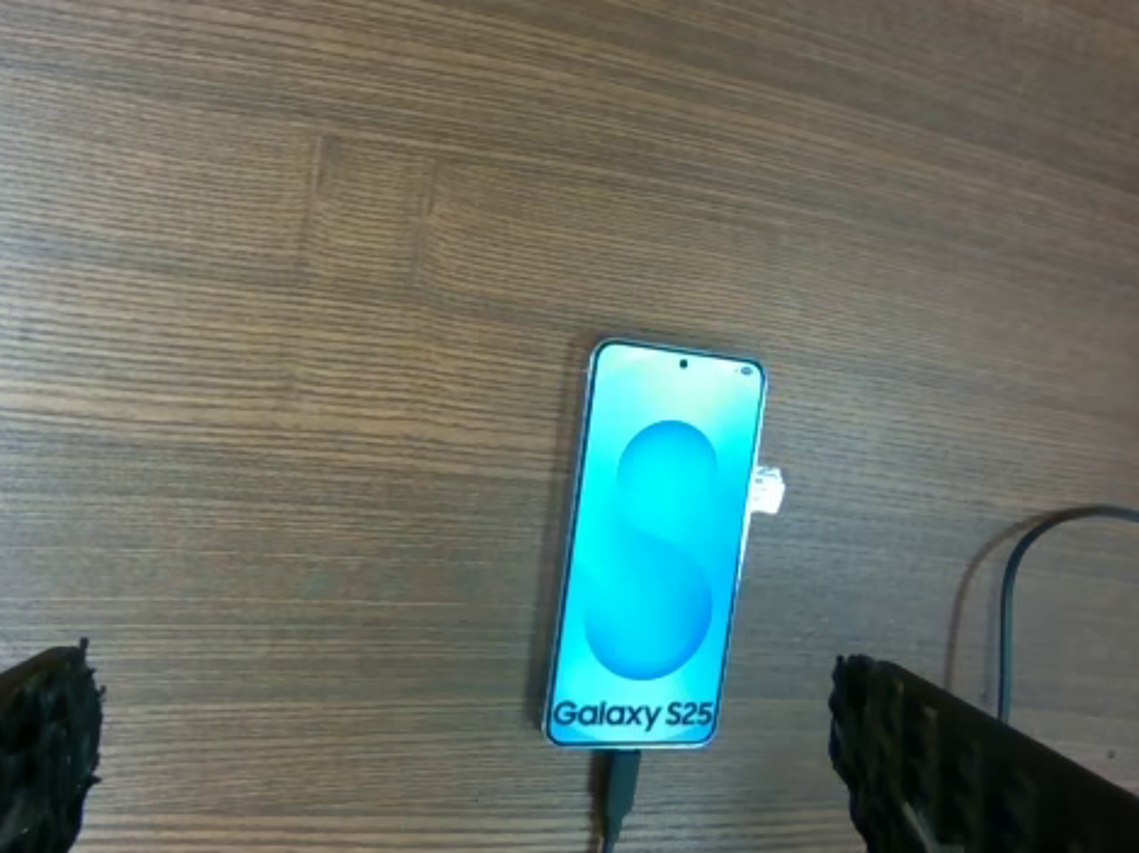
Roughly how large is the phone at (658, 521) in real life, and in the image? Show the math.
True size ≈ 14.4 cm
Opposite edges: (629, 746), (681, 351)
Apparent size = √((681 - 629)² + (746 - 351)²) = 398 px
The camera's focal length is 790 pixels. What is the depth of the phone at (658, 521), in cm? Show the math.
Depth = focal length · true size / apparent size = 790 · 14.4 / 398 = 28.6 cm
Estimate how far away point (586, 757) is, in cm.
29.1
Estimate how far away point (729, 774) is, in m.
0.309
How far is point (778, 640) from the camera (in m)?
0.311
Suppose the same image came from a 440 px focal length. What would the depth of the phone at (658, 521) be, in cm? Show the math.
Depth = focal length · true size / apparent size = 440 · 14.4 / 398 = 15.9 cm
